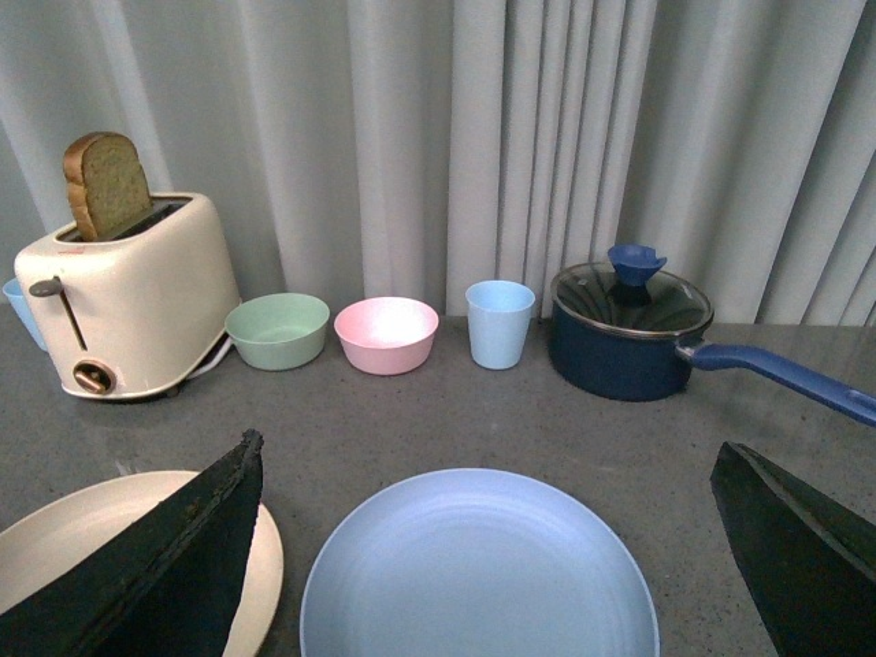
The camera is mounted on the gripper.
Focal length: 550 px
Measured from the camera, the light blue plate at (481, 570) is 38.8 centimetres away.
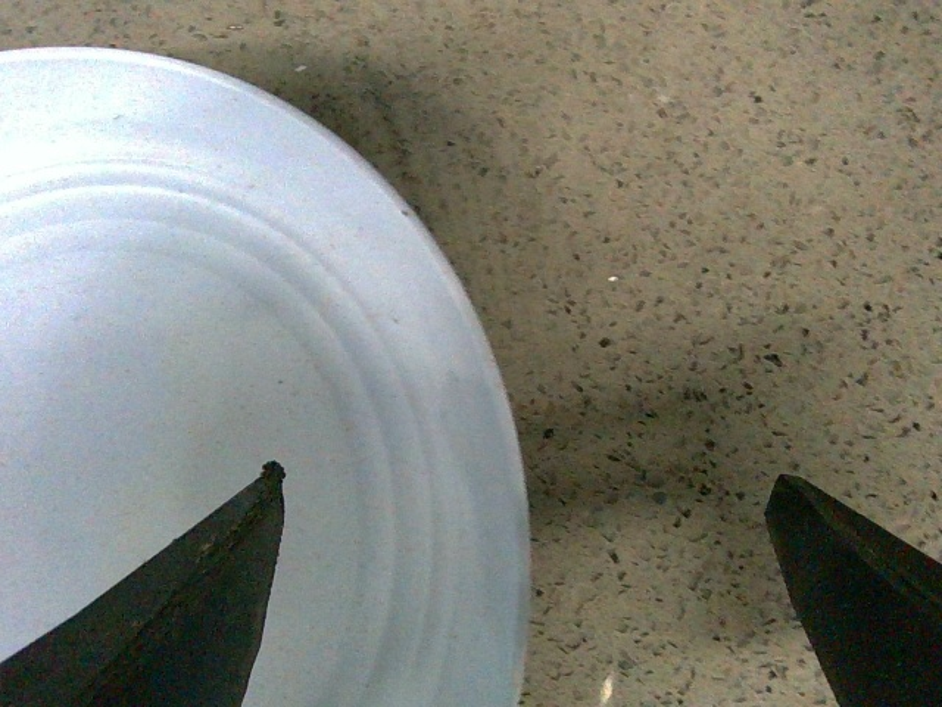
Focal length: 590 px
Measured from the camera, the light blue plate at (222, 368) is 13.5 centimetres away.
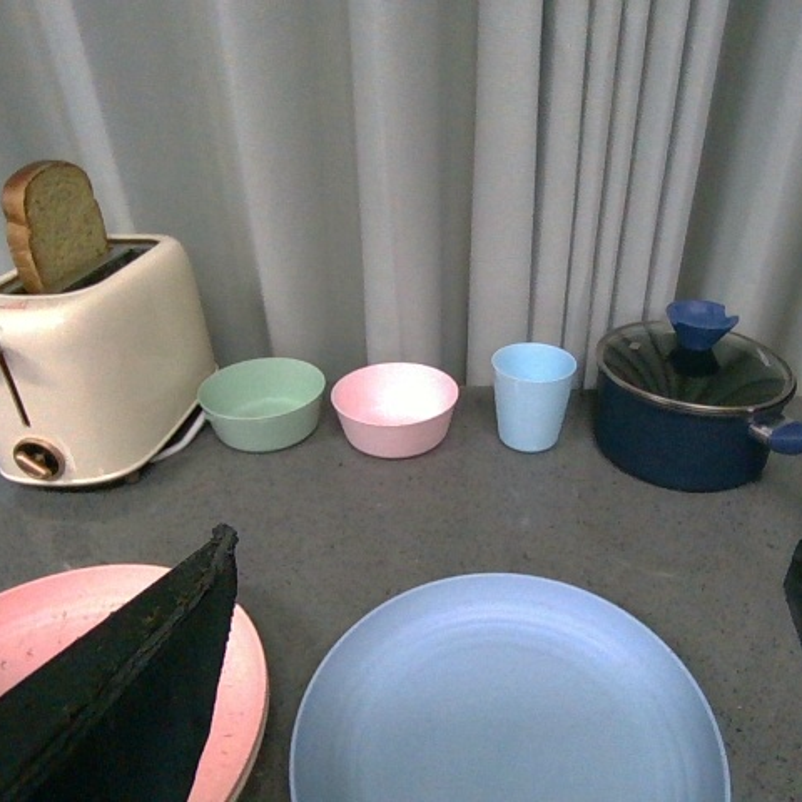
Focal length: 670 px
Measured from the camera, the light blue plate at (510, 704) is 38.3 centimetres away.
